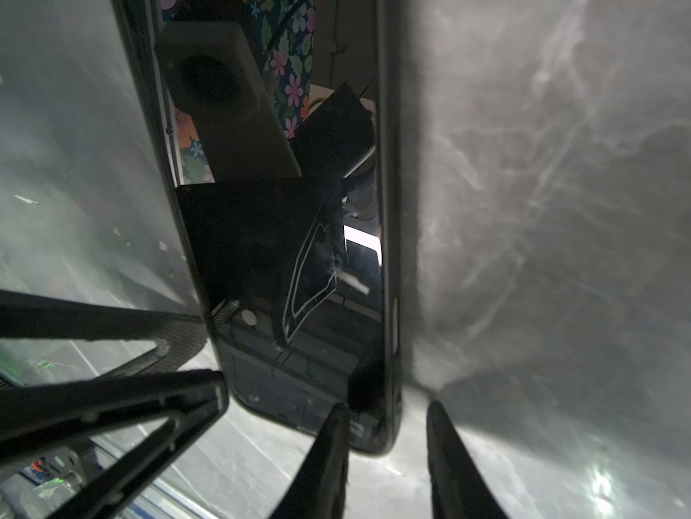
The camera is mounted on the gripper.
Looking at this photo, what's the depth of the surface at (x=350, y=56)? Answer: 65 millimeters.
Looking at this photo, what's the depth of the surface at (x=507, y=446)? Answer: 89 millimeters.
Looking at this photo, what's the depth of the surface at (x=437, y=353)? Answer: 88 millimeters.
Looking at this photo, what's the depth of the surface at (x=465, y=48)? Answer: 57 millimeters.
